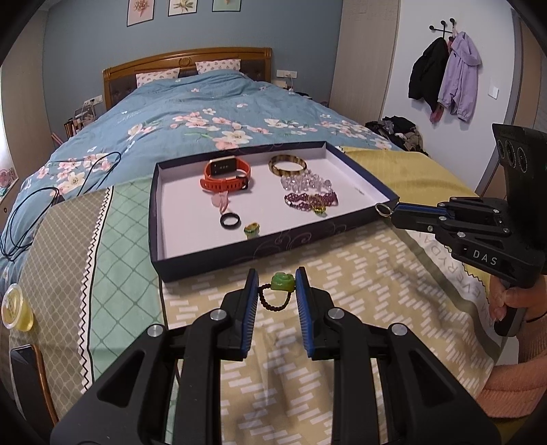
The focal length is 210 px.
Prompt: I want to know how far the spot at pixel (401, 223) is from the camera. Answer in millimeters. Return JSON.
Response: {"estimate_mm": 165}

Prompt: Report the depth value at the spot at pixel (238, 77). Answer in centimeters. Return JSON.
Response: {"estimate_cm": 153.5}

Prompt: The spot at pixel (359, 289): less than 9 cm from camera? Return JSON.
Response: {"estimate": false}

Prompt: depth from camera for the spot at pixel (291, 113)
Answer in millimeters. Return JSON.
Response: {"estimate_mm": 965}

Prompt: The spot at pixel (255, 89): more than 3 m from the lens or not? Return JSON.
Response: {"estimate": false}

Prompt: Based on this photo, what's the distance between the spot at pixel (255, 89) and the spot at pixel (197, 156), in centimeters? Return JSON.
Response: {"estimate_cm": 156.7}

